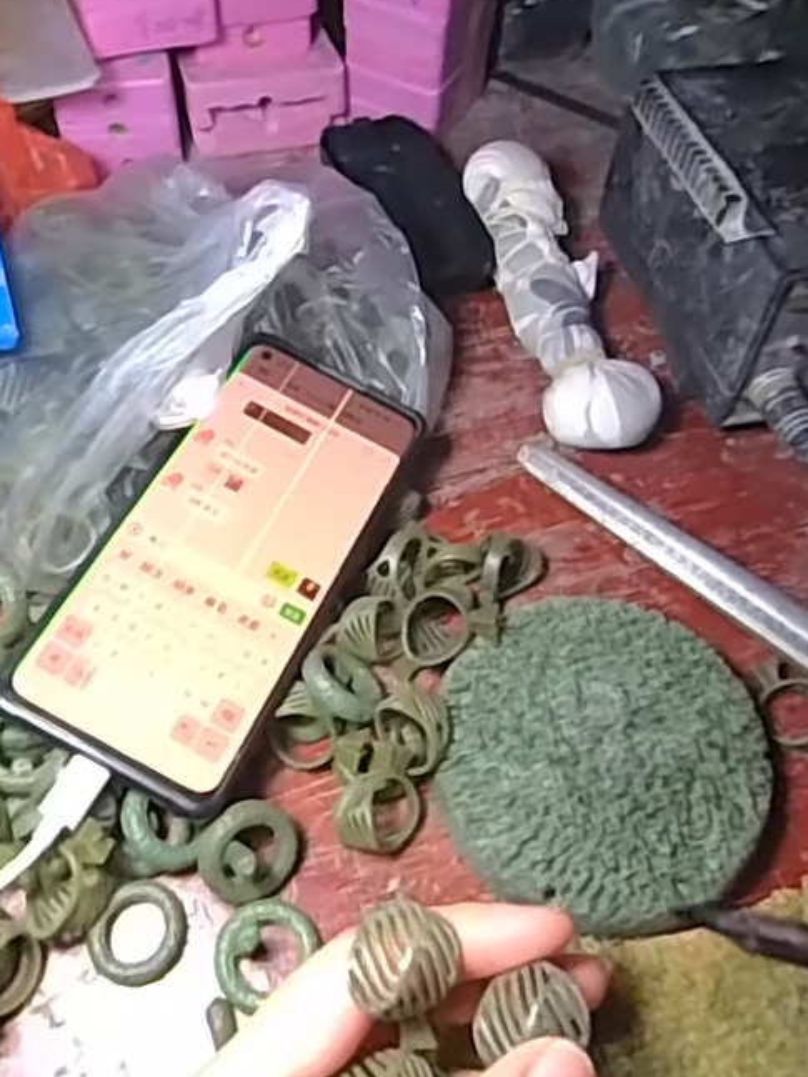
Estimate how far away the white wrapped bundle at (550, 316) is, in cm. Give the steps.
Endpoints: (511, 140), (617, 450)
Real span ≈ 14.0 cm
Span in the image = √((617 − 511)² + (450 − 140)²) = 328 px
Focal length ≈ 970 px
Distance from the camera = focal length × real span ÷ span in the image = 970 × 14.0 ÷ 328 = 41.4 cm
